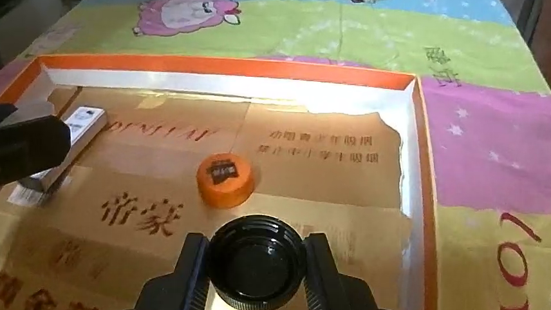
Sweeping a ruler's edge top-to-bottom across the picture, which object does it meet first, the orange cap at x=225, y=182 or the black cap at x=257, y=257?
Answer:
The orange cap
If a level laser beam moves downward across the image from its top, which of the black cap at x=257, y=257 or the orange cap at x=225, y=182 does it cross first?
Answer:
The orange cap
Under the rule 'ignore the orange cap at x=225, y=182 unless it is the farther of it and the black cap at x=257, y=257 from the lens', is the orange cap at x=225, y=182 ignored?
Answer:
No
